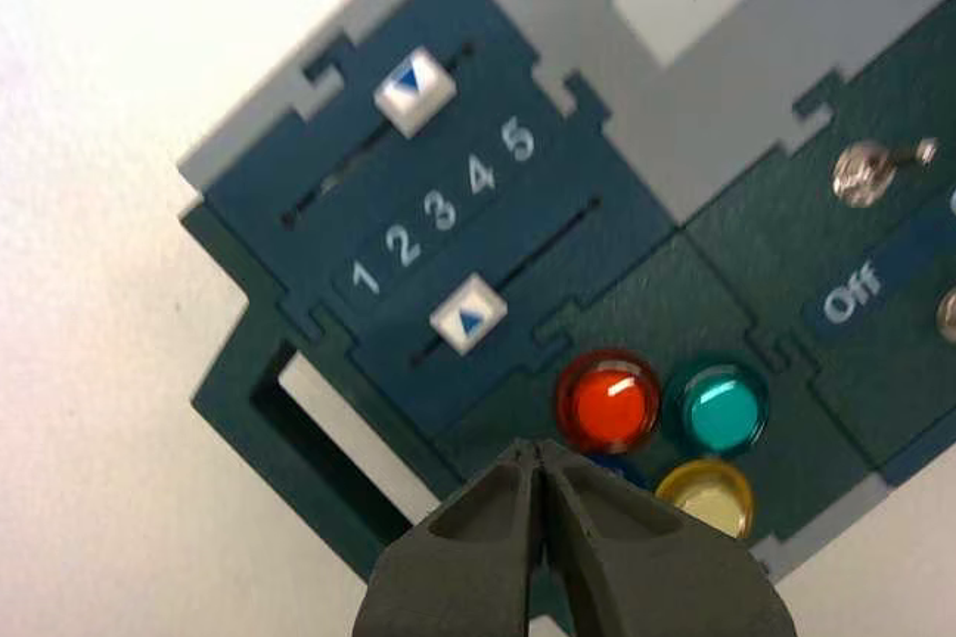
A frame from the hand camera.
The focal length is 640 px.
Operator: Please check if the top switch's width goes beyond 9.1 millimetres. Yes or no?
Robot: yes
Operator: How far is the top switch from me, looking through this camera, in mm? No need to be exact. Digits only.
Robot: 176
